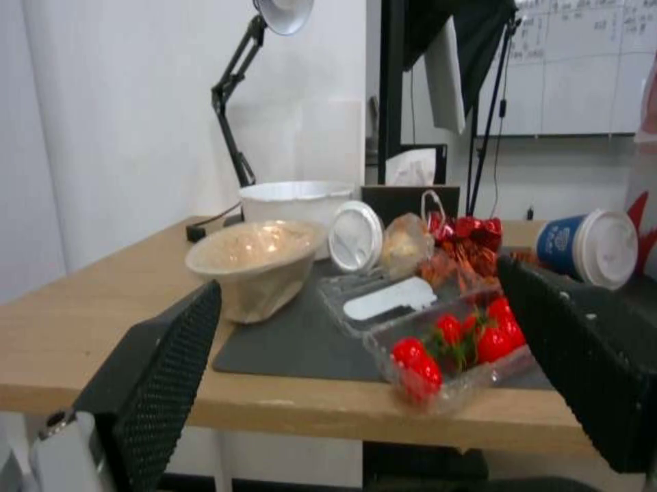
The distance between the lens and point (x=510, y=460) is 120 centimetres.
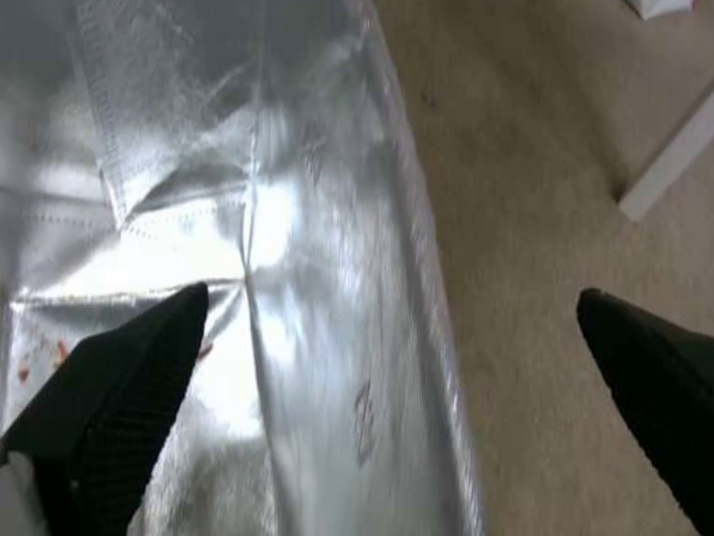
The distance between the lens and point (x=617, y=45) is 80 centimetres.
